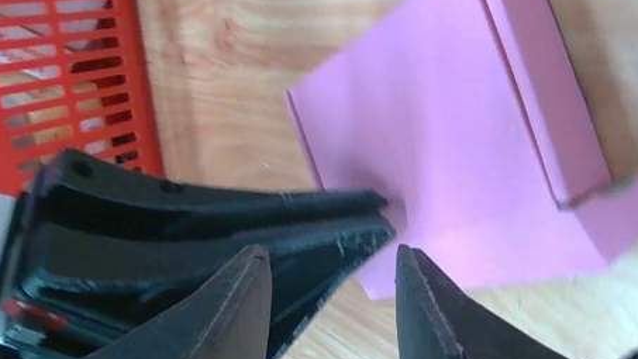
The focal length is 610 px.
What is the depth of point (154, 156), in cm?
49.7
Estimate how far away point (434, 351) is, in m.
0.083
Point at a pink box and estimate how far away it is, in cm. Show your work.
Position in the image: (444, 117)
Edges: (395, 10), (527, 280)
Apparent size = sqrt((527 - 395)^2 + (280 - 10)^2) = 301 px
Actual size: about 10.0 cm
Distance from the camera = focal length * actual size / apparent size = 610 * 10.0 / 301 = 20.3 cm
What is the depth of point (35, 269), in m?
0.178
